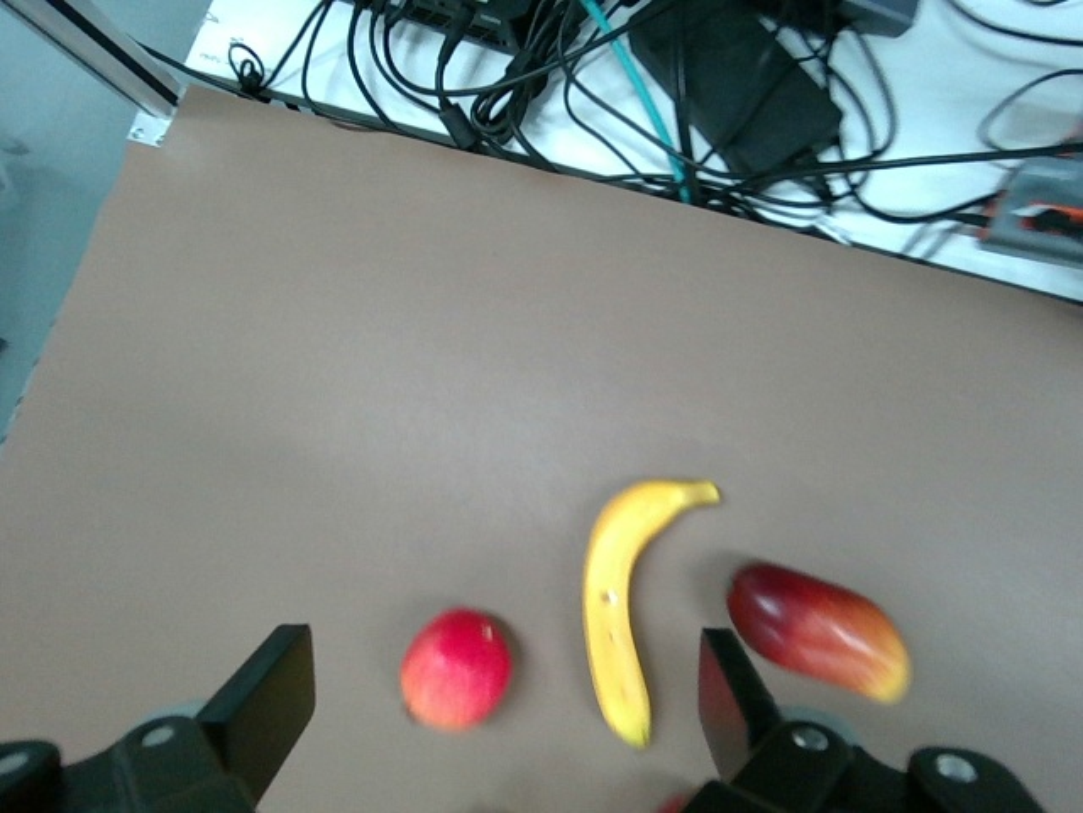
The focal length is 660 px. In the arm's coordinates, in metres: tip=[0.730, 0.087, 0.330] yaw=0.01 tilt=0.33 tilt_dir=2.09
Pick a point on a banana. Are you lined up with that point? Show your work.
Banana: at (621, 603)
Going straight down, the gripper lands at: (607, 587)
Error right in the image ≈ 0.009 m
Error up in the image ≈ -0.012 m
Image right, in the arm's axes = (cos(yaw), sin(yaw)) = (cos(0.01), sin(0.01)) = (1.000, 0.010)
Image up, in the arm's axes = (-sin(yaw), cos(yaw)) = (-0.010, 1.000)
Move = error right · image right + error up · image up = 0.009 · (1.000, 0.010) + (-0.012) · (-0.010, 1.000) = (0.009, -0.012) m
New position = tip + move = (0.730, 0.087) + (0.009, -0.012) = (0.739, 0.075) m
Length of the move = √(0.009² + (-0.012)²) = 0.015 m
Lined up (within 0.02 m)? 0.015 < 0.02, so yes
